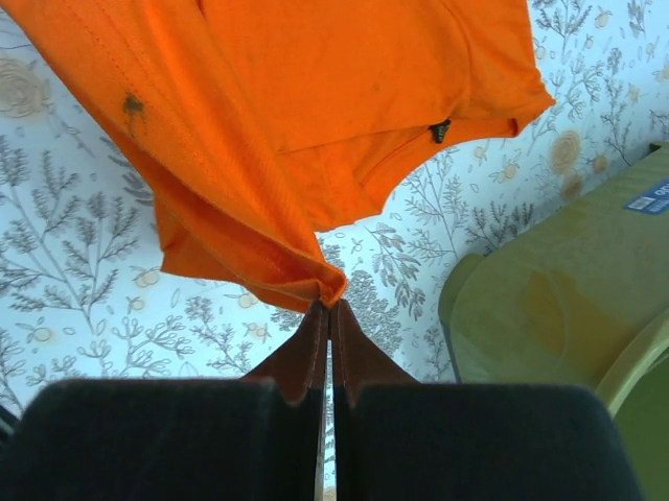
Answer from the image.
I want to know how far the surface at (539, 332) is from the camera. No need to be exact. Reply in plain English.

The surface at (539, 332) sits about 27 cm away.

Tell me the distance from the camera to the surface at (608, 368). No need to be exact. Reply in plain English.

Around 23 cm.

What's the depth to the surface at (44, 72)? No need to be exact. Reply in plain English.

The surface at (44, 72) sits about 20 cm away.

The surface at (40, 105) is how far from the camera? No need to be exact. Reply in plain English.

Roughly 20 cm from the viewpoint.

